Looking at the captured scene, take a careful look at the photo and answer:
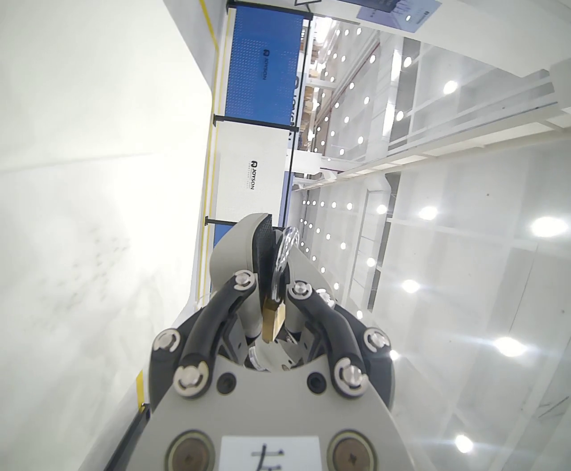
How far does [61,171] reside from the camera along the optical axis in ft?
0.550

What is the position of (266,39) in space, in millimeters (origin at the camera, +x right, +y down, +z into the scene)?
(-147, -2462, 2558)

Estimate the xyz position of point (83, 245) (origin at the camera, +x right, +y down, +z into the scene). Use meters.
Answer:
(-0.195, 0.010, 0.205)

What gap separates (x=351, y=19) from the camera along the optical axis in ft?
8.270

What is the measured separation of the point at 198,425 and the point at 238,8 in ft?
12.400

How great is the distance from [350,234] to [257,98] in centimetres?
494.6

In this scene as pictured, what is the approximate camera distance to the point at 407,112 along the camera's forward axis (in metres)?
4.778

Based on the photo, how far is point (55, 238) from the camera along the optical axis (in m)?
0.172

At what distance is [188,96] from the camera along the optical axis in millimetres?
397

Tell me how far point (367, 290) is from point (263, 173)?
177.50 inches

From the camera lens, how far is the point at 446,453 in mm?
3522

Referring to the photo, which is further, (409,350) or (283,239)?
(409,350)

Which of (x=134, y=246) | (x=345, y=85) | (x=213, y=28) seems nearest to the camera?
(x=134, y=246)

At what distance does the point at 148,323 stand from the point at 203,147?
0.420 metres

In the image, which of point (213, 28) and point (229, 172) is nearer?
point (213, 28)

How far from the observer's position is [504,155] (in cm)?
326.5

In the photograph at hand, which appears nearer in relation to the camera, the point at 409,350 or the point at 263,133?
the point at 263,133

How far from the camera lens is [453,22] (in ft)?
7.168

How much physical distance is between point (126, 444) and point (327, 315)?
2.286 m

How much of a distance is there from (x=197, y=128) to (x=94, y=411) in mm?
523

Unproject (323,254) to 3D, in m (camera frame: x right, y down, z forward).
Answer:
(1.650, 0.663, 7.666)

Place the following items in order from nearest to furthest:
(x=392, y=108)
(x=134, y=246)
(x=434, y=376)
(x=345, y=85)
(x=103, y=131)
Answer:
(x=103, y=131) < (x=134, y=246) < (x=434, y=376) < (x=392, y=108) < (x=345, y=85)

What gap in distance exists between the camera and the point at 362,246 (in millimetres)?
6070
